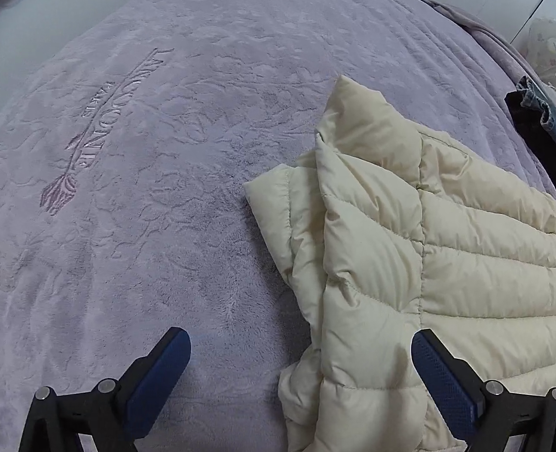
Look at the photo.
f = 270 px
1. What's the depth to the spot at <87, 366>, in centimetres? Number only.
12.2
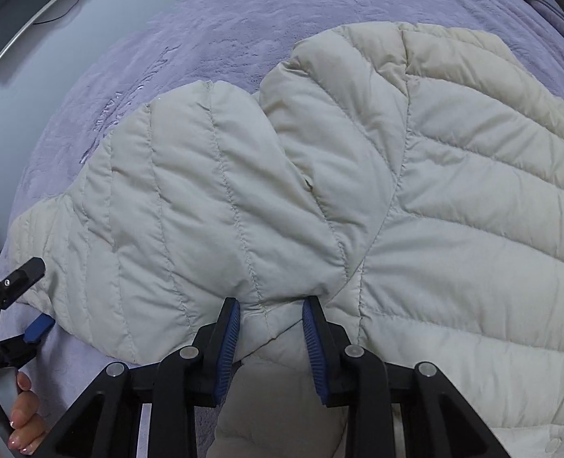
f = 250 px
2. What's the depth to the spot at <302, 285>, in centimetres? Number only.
10.8
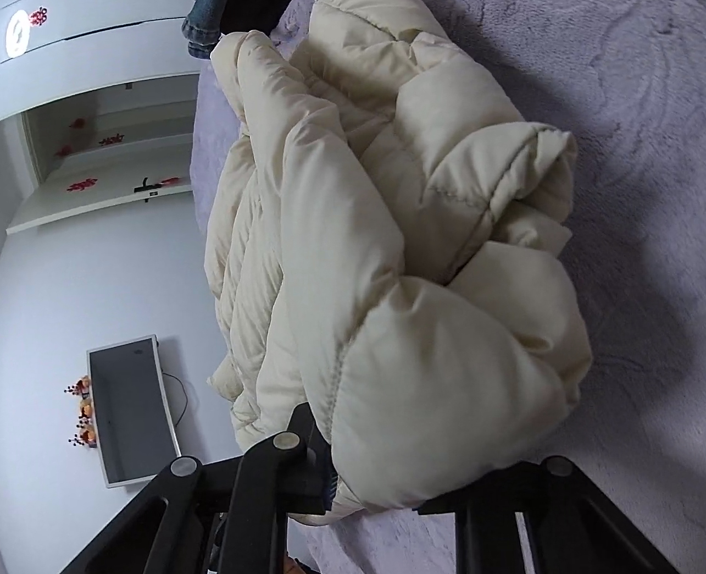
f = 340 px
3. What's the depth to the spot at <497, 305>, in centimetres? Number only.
6.2
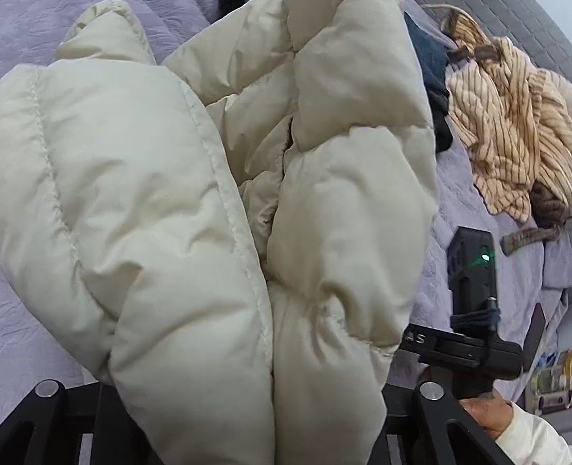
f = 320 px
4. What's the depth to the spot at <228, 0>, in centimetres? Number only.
32.8
